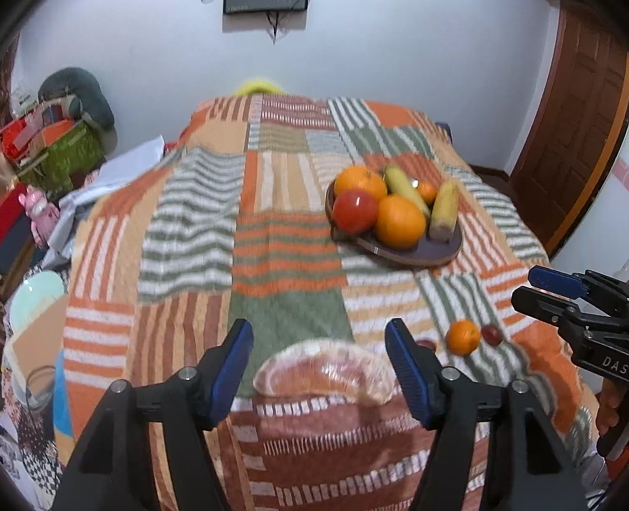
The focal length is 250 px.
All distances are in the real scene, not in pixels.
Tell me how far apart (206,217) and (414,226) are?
24.6cm

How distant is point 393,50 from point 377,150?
1.111 meters

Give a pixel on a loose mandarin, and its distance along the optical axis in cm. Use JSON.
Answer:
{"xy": [463, 337], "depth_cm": 19.3}

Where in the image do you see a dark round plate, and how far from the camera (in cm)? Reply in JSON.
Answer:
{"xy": [414, 256], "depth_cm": 28.0}

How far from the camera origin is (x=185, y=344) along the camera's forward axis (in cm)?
18.6

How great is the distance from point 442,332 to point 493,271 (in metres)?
0.153

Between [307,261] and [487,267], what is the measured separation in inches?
9.90

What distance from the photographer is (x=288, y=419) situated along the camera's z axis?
0.493ft

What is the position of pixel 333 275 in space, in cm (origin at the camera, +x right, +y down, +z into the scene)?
(1.9, 2.1, 25.9)

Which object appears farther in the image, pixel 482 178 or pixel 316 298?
pixel 482 178

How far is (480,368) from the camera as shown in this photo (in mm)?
190

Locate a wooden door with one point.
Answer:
[575, 115]

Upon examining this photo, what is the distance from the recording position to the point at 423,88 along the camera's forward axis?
3.951ft

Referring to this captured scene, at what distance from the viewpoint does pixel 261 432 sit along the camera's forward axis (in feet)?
0.465

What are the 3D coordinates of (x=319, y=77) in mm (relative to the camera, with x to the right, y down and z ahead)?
(22, -952, 1120)

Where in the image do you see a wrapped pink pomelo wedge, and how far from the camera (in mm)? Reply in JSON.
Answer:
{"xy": [326, 373], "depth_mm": 174}

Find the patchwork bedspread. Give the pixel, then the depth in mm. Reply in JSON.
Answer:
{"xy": [187, 239], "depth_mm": 269}

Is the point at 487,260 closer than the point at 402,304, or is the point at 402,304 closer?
the point at 402,304

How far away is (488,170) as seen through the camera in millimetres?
1755

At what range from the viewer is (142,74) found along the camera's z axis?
2.777 feet

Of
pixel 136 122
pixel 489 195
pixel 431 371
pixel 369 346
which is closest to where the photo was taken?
pixel 431 371

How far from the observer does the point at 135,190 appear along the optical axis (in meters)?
0.298
